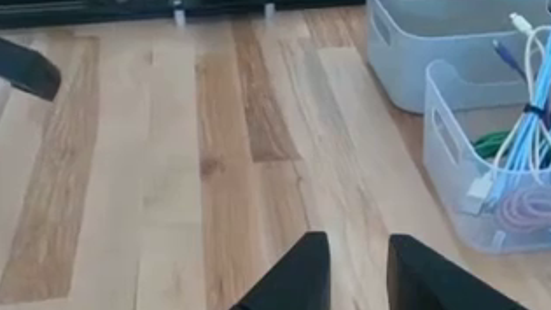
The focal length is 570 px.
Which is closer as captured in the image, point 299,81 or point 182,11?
point 299,81

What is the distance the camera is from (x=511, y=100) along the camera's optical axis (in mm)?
462

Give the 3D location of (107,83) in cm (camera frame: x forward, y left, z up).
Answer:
(57.2, 16.6, 7.1)

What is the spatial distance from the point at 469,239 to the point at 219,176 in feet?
0.647

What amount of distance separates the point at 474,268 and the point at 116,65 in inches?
16.20

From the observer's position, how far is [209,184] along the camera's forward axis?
451 mm

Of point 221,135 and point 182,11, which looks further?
point 182,11

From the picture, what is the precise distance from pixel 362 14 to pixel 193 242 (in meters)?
0.402

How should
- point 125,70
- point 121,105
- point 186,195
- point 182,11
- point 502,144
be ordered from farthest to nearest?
1. point 182,11
2. point 125,70
3. point 121,105
4. point 186,195
5. point 502,144

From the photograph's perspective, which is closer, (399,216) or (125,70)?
(399,216)

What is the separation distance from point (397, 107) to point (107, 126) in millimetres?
265

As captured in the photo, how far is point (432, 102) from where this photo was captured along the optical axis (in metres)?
0.412

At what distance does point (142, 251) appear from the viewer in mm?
398

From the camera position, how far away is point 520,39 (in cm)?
45.7

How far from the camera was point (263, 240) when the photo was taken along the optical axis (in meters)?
0.402

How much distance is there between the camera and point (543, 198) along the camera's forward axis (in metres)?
0.352

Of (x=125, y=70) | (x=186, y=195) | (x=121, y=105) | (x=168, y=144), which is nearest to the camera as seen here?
(x=186, y=195)

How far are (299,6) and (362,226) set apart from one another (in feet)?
1.226

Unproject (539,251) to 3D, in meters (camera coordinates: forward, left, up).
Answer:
(0.386, -0.185, -0.067)

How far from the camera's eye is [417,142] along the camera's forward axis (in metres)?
0.486

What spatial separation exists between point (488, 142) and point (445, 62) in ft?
0.229

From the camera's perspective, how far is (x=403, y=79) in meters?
0.496

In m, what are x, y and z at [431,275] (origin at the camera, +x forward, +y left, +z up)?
(0.084, -0.024, -0.018)
